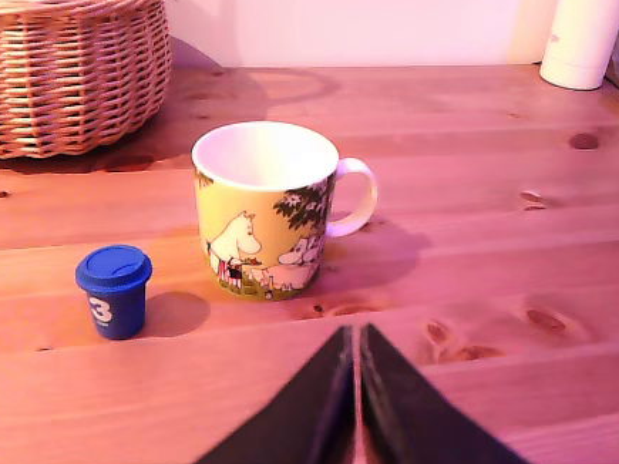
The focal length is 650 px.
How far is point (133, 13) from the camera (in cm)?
47.8
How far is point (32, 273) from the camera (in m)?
0.379
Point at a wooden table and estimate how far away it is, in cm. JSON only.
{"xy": [552, 269], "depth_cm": 42.1}
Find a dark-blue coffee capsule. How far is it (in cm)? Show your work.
Position in the image: (114, 291)
Edges: (113, 245), (113, 339)
Size in pixels = 339 - 245 = 94 px
Actual size ≈ 4.9 cm
Depth = focal length × actual size / size in pixels = 650 × 4.9 / 94 = 33.9 cm
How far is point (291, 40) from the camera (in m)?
0.708
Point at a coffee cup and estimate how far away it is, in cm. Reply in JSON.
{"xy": [271, 209], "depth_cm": 33.5}
